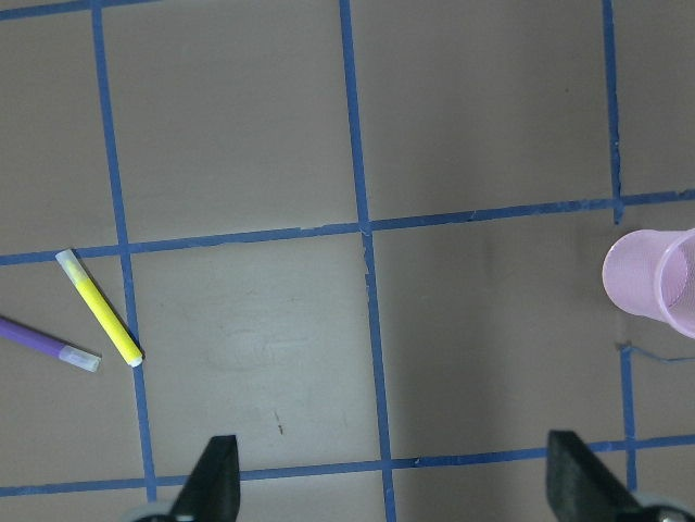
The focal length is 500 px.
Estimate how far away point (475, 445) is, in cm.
49.8
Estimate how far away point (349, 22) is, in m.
0.477
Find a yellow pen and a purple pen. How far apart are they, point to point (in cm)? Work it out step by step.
Yellow pen: at (66, 258), depth ≈ 49.6 cm
Purple pen: at (15, 332), depth ≈ 49.8 cm
Difference across the image ≈ 9.1 cm
Depth difference = 49.8 - 49.6 = 0.2 cm
Distance = sqrt(difference across the image^2 + depth difference^2) = sqrt(9.1^2 + 0.2^2) = 9.1 cm
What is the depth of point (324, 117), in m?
0.483
